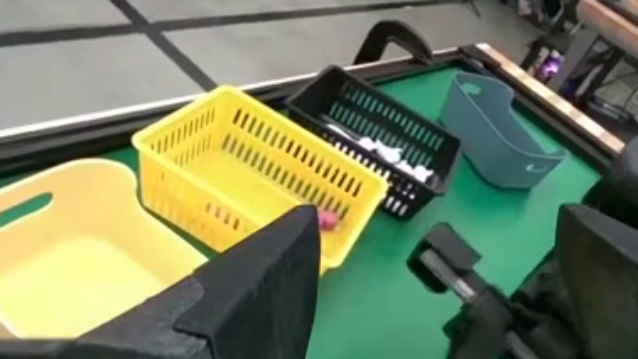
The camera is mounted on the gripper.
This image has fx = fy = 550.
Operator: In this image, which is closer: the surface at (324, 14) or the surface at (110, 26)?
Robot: The surface at (110, 26)
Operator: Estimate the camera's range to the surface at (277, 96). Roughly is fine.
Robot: 0.5 metres
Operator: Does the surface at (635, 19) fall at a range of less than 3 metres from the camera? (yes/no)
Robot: Yes
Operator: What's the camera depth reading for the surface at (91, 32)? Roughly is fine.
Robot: 2.0 metres
